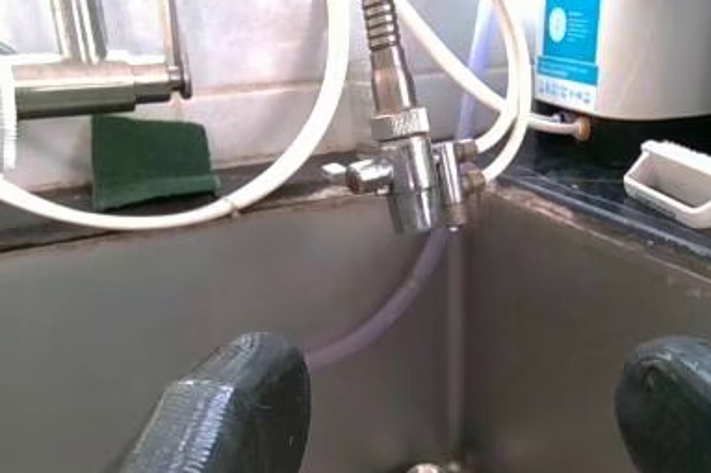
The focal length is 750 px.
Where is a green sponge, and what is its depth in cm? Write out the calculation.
Position in the image: (145, 160)
Edge pixels: (93, 163), (208, 158)
Span in pixels = sqrt((208 - 93)**2 + (163 - 158)**2) = 115 px
Actual span ~ 5.9 cm
Distance from the camera = focal length * actual span / span in pixels = 750 * 5.9 / 115 = 38.5 cm
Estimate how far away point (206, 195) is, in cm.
39.1
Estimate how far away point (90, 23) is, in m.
0.35
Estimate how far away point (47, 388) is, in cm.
38.0
